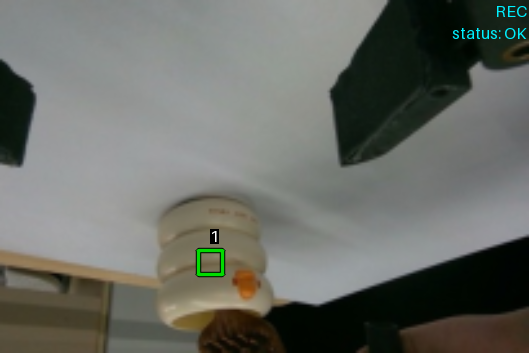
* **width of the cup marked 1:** 9.7 centimetres
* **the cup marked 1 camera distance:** 26.3 centimetres
